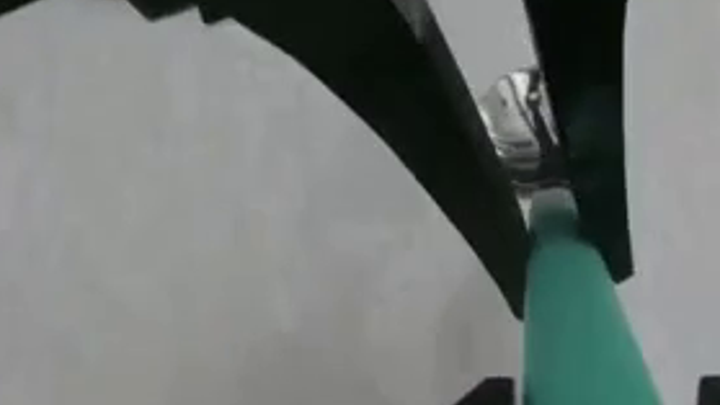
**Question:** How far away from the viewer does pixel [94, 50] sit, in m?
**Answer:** approx. 0.313 m

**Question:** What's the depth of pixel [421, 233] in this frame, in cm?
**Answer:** approx. 26.4 cm

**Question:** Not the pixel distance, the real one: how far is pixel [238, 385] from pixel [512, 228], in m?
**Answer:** approx. 0.126 m

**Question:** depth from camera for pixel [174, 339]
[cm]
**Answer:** approx. 24.4 cm

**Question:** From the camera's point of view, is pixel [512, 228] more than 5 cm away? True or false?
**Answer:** true

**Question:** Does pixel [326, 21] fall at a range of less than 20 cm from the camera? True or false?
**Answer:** true

